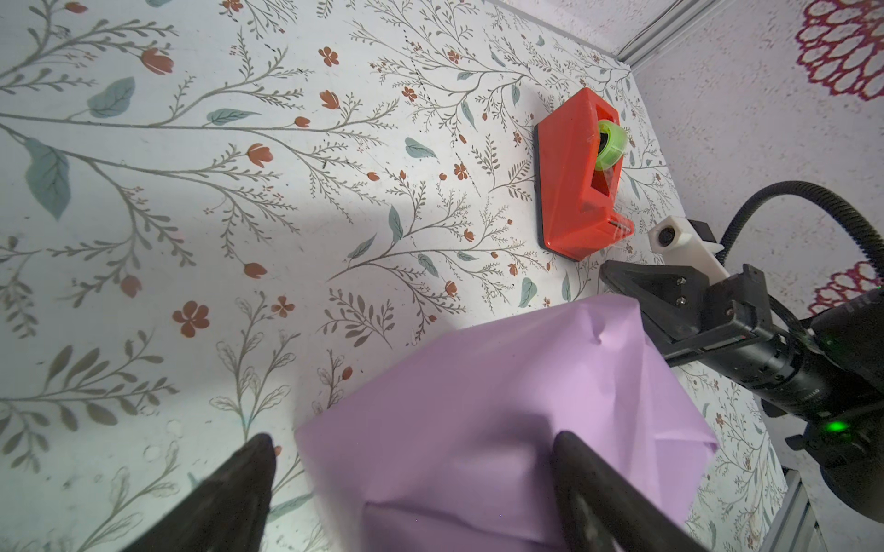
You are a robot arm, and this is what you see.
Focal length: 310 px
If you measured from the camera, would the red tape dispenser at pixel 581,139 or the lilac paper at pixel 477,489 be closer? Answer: The lilac paper
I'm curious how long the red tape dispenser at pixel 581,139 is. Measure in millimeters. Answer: About 158mm
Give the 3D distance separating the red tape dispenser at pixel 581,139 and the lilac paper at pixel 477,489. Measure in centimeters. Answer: About 33cm
